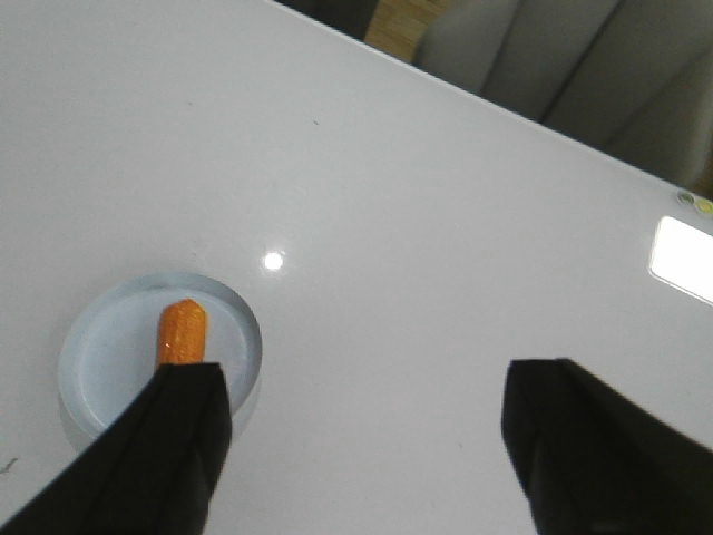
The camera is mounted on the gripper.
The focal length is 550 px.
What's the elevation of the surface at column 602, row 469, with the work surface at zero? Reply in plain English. It's 0.468 m up.
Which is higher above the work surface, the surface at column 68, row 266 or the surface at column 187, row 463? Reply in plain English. It's the surface at column 187, row 463.
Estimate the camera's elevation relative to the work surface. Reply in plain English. It's 0.546 m up.
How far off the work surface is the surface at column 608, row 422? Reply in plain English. Its height is 0.466 m.
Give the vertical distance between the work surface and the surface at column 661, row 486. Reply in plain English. Its height is 0.477 m.
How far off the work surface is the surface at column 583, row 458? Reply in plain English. Its height is 0.466 m.
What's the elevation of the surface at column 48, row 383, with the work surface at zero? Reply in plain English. It's 0.000 m up.
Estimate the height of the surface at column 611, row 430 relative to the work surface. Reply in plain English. Its height is 0.467 m.
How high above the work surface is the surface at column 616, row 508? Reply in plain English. It's 0.473 m up.
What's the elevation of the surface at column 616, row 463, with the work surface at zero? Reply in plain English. It's 0.469 m up.
